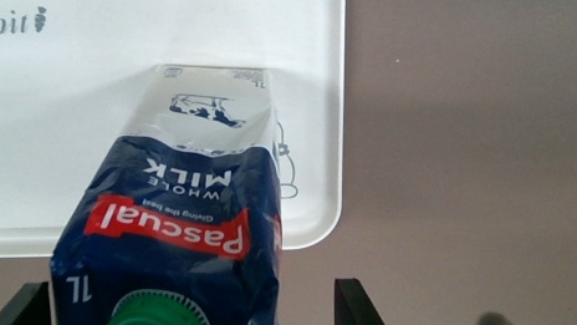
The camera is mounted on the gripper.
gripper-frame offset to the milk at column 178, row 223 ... left: 3 mm, up: 28 mm and back: 15 mm
